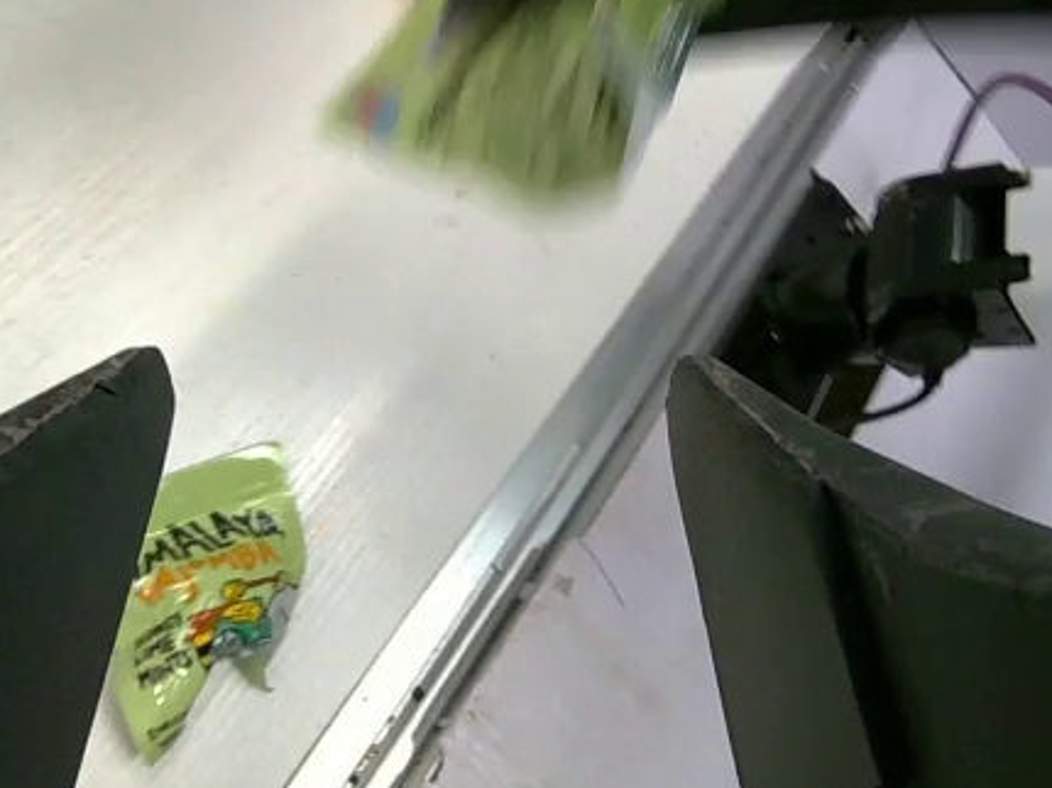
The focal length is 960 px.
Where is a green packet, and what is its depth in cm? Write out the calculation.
Location: (218, 568)
Endpoints: (168, 747), (256, 446)
Span in pixels = sqrt((256 - 168)**2 + (747 - 446)**2) = 314 px
Actual span ~ 11.1 cm
Distance from the camera = focal length * actual span / span in pixels = 960 * 11.1 / 314 = 33.9 cm
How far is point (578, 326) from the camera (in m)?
0.48
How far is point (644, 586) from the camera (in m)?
0.46
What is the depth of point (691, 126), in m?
0.56
